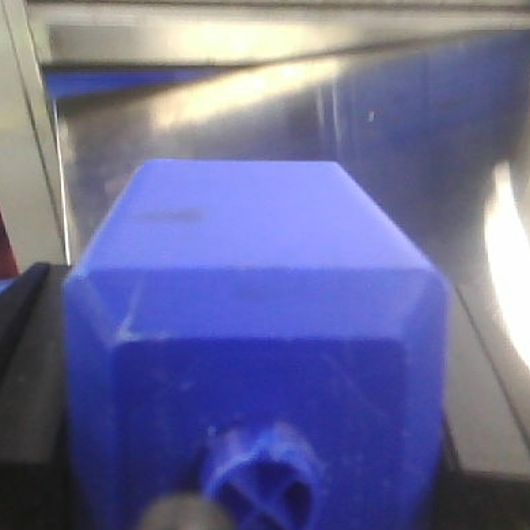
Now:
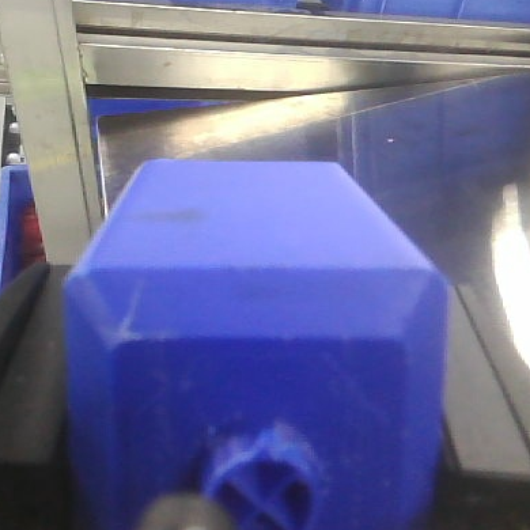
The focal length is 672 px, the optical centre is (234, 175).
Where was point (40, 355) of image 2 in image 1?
on the gripper
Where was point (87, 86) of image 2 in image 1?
[42, 61]
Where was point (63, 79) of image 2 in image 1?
[13, 57]
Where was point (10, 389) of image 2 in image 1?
on the gripper
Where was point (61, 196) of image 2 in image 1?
[22, 181]
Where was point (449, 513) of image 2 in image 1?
on the gripper
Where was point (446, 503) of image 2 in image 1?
on the gripper
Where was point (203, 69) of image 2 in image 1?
[168, 40]
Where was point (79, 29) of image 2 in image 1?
out of view
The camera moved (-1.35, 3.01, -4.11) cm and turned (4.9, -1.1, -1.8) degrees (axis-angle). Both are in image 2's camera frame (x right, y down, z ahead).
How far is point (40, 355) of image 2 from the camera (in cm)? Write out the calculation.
In image 1: it moves with the camera, so can't triangulate
Estimated depth ≈ 9.3 cm
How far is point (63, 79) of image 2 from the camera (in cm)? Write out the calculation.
In image 1: (13, 57)
Lens distortion: small
Corrected for the turn = (13, 57) rotated by (-4.9, 1.1, 1.8) degrees = (33, 109)
Parallax in x = 33 - 63 = -30 px
Pixels from centre = 33 - 234 = -201 px
Depth = (focal length · move right - pixels from centre · move ahead) / parallax = (672 · (-1.35) - (-201) · (-4.11)) / (-30) = (-907.2 - 826.11) / (-30) = -1733.31 / (-30) = 57.8 cm
